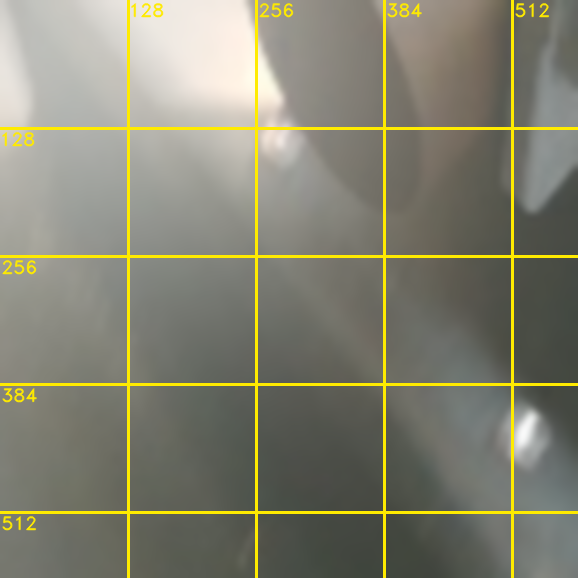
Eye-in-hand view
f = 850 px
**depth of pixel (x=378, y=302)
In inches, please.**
About 7.2 inches

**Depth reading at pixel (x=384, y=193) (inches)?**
About 5.1 inches

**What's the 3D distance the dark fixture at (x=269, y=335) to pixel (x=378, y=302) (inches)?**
About 3.2 inches

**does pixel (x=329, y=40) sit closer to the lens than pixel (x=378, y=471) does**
Nope

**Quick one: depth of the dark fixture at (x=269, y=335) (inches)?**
About 4.1 inches

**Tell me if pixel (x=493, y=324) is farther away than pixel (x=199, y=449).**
Yep

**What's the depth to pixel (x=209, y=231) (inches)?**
About 4.3 inches

